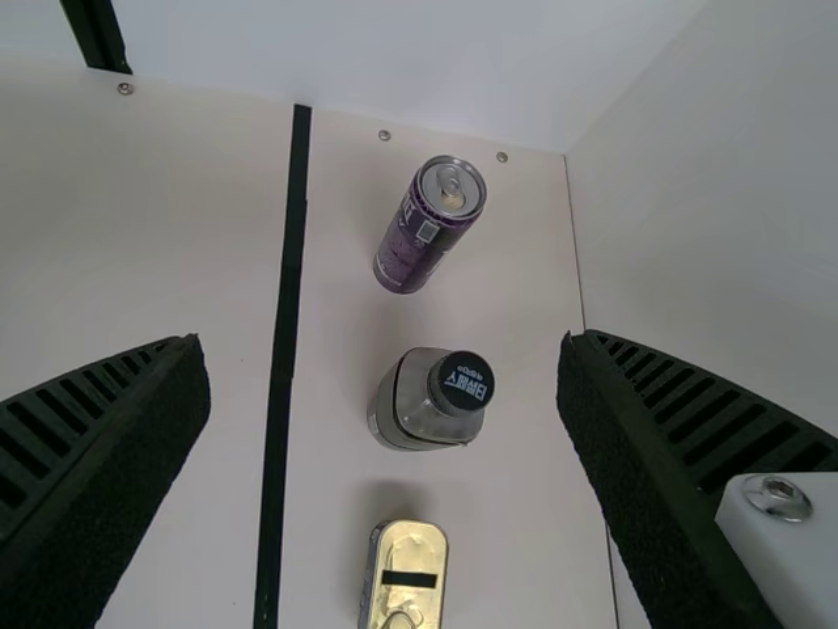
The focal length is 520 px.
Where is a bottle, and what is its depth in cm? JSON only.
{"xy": [428, 402], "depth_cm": 33.2}
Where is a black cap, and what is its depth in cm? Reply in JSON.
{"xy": [461, 380], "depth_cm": 31.8}
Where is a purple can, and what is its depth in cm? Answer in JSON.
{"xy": [443, 202], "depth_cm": 37.7}
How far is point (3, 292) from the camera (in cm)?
40.8
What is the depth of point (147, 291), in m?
0.440
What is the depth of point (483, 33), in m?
0.465
